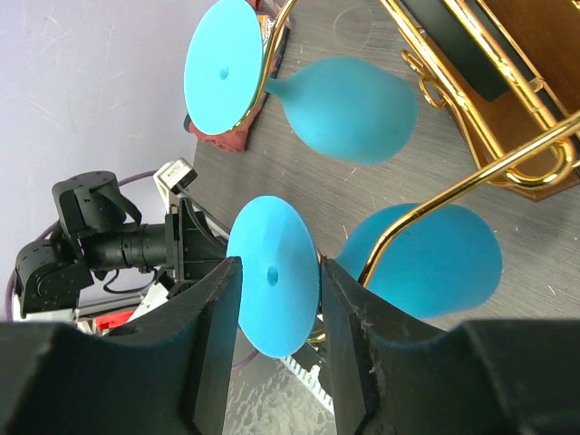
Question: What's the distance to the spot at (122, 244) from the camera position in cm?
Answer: 43.8

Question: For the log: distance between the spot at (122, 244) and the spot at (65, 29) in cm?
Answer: 40.7

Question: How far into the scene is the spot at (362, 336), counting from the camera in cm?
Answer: 7.0

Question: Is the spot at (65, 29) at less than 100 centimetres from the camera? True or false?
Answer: true

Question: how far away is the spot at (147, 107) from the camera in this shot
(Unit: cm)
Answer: 71.7

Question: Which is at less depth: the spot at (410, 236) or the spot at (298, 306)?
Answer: spot at (298, 306)

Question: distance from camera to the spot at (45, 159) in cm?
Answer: 64.8

